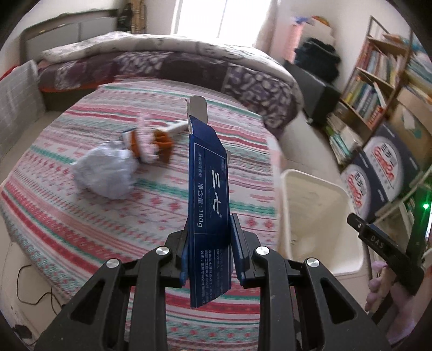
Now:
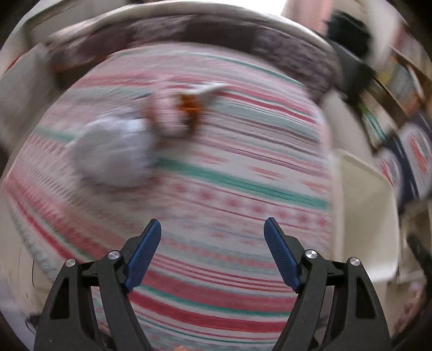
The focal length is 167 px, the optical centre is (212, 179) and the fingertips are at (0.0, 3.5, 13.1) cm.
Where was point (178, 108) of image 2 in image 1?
[156, 143]
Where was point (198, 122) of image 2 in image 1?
[171, 153]
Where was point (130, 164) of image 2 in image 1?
[120, 182]
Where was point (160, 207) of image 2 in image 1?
[141, 214]
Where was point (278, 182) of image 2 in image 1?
[230, 196]
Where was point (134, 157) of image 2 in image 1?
[123, 177]
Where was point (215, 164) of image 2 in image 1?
[181, 184]
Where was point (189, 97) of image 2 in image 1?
[165, 134]
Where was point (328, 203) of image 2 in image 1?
[271, 210]
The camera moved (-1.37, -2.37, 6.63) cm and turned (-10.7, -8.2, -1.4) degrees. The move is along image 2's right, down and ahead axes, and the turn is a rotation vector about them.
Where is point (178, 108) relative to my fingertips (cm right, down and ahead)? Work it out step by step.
Match in image 1: (156, 143)
Lens distortion: small
With the camera's turn undone = (156, 143) rotated by (10.7, 8.2, 1.4) degrees = (180, 109)
Parallax in x = 180 - 178 = 2 px, too small to triangulate
Depth by eye ≈ 17.8 cm
Right of the camera ≈ -4.0 cm
Down from the camera ≈ -8.2 cm
Offset = (right, down, depth) - fingertips = (-4.0, -8.2, 17.8) - (0.0, 3.5, 13.1) = (-4.0, -11.7, 4.7) cm
Is that point where the fingertips would close? no
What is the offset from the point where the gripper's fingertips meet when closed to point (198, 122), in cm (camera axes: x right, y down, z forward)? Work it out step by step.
Match in image 1: (171, 153)
Lens distortion: small
With the camera's turn undone = (171, 153) rotated by (10.7, 8.2, 1.4) degrees = (195, 120)
Parallax in x = 195 - 198 = -3 px, too small to triangulate
Depth by eye ≈ 21.5 cm
Right of the camera ≈ -1.9 cm
Down from the camera ≈ -7.7 cm
Offset = (right, down, depth) - fingertips = (-1.9, -7.7, 21.5) - (0.0, 3.5, 13.1) = (-1.9, -11.2, 8.4) cm
Is that point where the fingertips would close? no
